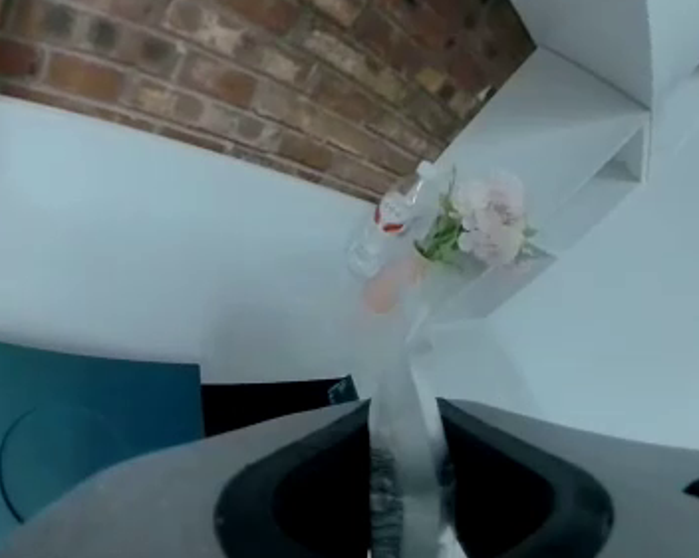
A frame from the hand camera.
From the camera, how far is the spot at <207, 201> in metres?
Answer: The depth is 0.392 m.
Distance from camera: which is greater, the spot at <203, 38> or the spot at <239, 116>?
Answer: The more distant is the spot at <239, 116>.
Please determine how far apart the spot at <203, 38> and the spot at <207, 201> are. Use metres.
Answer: Around 0.214 m.
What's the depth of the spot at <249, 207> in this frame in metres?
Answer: Around 0.427 m.
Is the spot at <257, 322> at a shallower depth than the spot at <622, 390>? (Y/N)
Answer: Y
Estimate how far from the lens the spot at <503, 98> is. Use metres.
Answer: That's 0.407 m.
